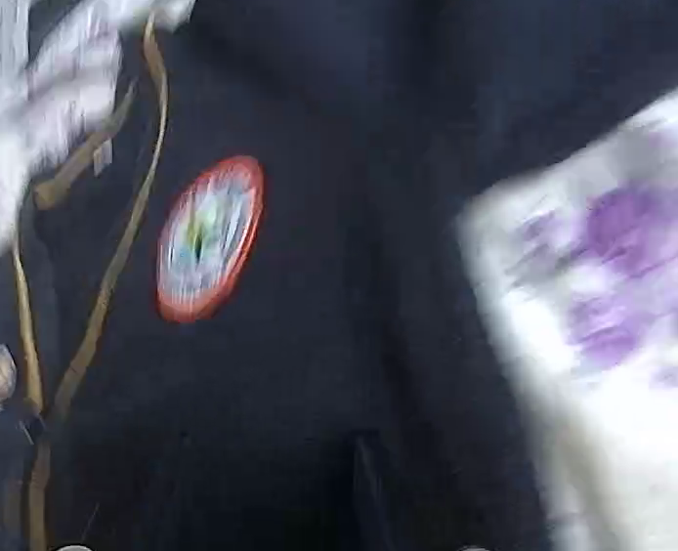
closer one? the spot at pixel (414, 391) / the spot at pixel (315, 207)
spot at pixel (414, 391)
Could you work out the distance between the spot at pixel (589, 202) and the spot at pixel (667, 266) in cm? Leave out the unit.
2.1
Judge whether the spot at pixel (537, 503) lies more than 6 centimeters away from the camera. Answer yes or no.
Yes
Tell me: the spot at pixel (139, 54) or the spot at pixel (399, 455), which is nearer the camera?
spot at pixel (399, 455)
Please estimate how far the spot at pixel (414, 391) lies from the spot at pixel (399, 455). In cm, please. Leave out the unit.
1.3
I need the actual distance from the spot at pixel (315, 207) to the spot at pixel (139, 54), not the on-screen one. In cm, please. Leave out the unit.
15.3
